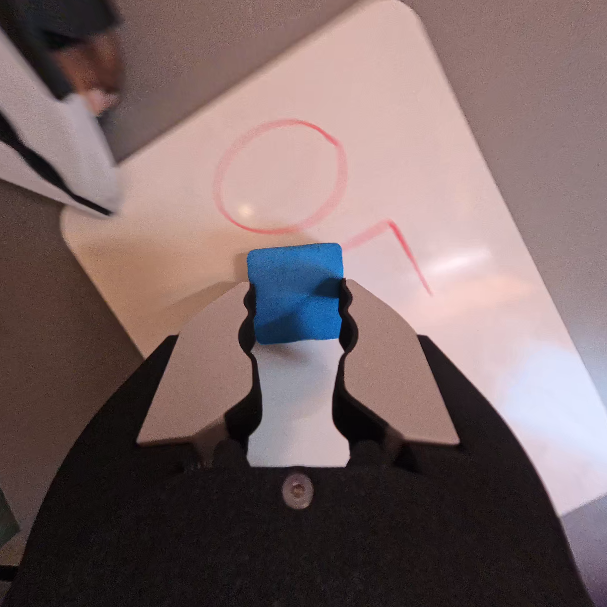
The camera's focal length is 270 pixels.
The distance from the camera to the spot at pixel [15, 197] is 6.0 in.
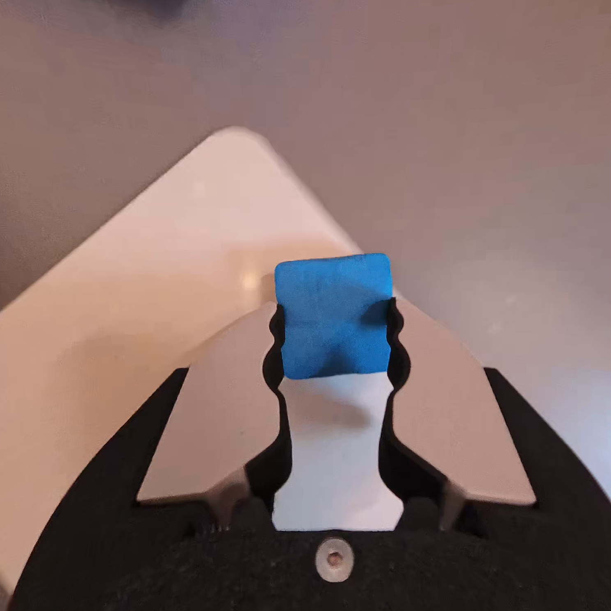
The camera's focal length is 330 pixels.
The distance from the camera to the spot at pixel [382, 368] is 5.4 in.
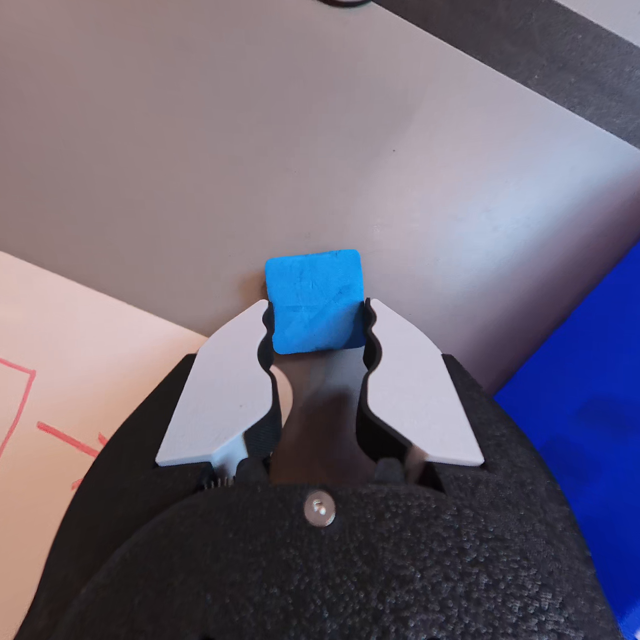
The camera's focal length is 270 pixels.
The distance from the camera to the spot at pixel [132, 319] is 6.3 in.
